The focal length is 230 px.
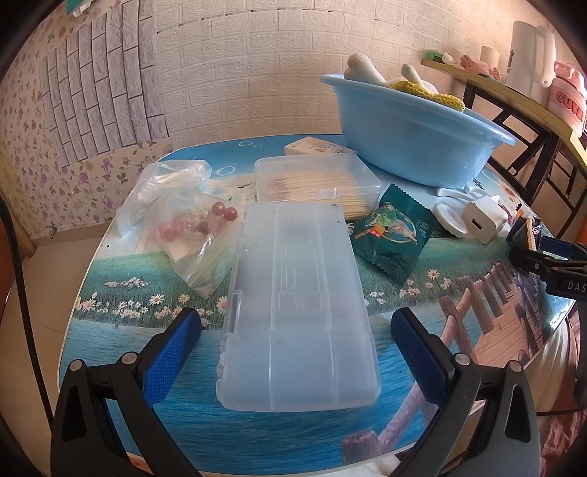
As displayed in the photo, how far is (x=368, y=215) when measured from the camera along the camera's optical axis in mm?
156

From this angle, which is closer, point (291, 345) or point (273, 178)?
point (291, 345)

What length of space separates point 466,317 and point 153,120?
89.9 centimetres

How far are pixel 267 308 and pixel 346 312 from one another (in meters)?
0.031

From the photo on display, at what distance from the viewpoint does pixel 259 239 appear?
0.112 metres

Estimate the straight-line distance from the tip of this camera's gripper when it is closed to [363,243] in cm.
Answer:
5.9

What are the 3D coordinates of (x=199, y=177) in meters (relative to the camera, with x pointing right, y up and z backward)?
(-0.082, 0.059, -0.175)

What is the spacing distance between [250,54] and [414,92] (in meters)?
0.611

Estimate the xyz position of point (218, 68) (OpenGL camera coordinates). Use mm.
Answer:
(-231, 535, -497)

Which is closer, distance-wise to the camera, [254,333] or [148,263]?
[254,333]

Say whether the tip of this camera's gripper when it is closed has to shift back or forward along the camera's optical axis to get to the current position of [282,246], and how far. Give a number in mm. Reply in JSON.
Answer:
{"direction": "back", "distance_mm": 22}

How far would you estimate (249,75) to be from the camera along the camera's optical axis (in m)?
0.532

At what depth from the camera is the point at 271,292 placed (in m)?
0.092

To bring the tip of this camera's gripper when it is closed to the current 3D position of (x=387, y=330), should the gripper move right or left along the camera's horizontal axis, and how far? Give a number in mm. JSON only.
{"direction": "right", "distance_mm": 50}

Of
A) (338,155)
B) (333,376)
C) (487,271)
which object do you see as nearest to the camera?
(333,376)

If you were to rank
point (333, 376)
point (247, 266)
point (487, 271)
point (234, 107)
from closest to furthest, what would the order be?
point (333, 376), point (247, 266), point (487, 271), point (234, 107)

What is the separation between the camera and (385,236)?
5.61 inches

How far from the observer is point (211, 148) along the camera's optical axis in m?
0.278

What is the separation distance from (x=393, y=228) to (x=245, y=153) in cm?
19.9

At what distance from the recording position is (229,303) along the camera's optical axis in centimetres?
8.8

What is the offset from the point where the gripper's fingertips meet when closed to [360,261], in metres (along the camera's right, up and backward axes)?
(0.042, 0.025, -0.011)

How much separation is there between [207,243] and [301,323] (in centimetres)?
9.5

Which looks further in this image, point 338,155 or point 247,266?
point 338,155

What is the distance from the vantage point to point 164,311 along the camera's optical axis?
0.115 m

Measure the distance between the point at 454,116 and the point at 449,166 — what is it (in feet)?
0.217

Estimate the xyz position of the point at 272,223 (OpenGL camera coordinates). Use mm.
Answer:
(-12, 12, -120)

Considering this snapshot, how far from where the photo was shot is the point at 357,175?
0.163 metres
